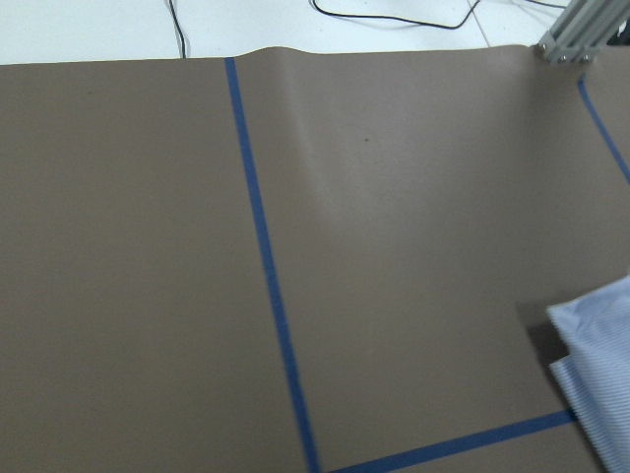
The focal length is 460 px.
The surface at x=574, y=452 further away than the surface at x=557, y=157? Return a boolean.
False
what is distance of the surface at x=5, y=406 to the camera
12.2 inches.
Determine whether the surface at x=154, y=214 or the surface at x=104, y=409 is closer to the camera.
The surface at x=104, y=409.
